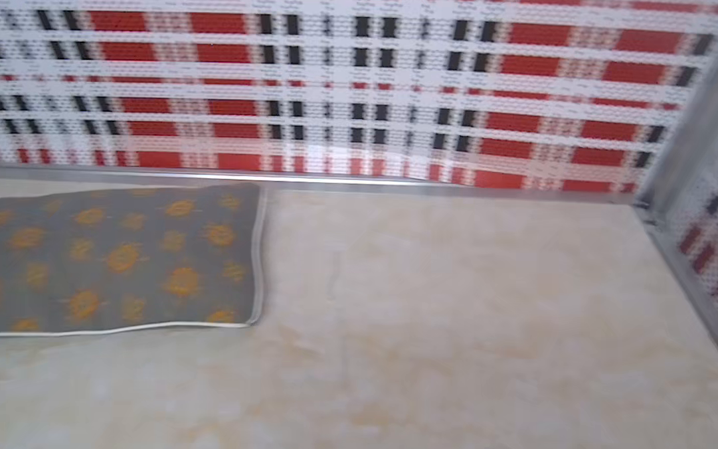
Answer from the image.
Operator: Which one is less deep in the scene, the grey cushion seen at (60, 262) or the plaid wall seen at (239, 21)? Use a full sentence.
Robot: Between the grey cushion seen at (60, 262) and the plaid wall seen at (239, 21), the one closer to the camera is the grey cushion.
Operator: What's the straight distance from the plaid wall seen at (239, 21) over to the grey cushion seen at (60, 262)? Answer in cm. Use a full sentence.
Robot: The vector from the plaid wall seen at (239, 21) to the grey cushion seen at (60, 262) has a length of 30.5 centimeters.
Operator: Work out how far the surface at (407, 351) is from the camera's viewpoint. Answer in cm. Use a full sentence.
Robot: From the viewpoint of this photo, the surface at (407, 351) is 41.3 centimeters away.
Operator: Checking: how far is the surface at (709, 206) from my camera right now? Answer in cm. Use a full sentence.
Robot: Along the camera's viewing axis, the surface at (709, 206) is 55.6 centimeters out.
